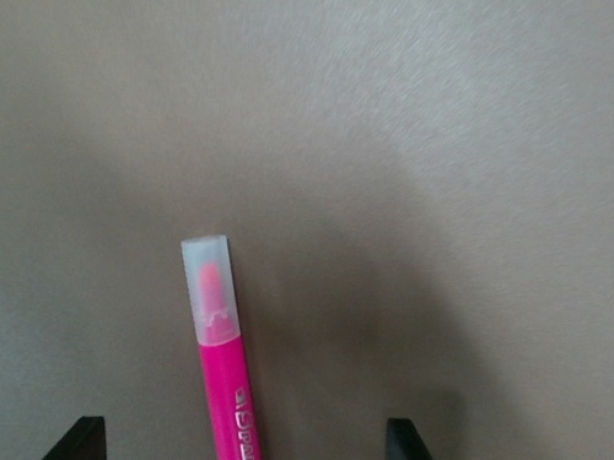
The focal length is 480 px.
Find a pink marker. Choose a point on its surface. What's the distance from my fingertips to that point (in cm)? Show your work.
Where the fingertips would meet: pixel (247, 429), depth ≈ 16.4 cm
Pink marker: pixel (206, 255), depth ≈ 16.2 cm
Forward = object depth − fingertip depth = 16.2 − 16.4 = -0.2 cm
Right of the fingertips ≈ -1.4 cm
Down from the fingertips ≈ -6.0 cm
Straight-line distance = √(forward² + right² + down²) = √((-0.2)² + (-1.4)² + (-6.0)²) = 6.2 cm
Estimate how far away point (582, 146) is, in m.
0.141
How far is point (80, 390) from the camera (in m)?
0.186
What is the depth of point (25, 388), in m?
0.190
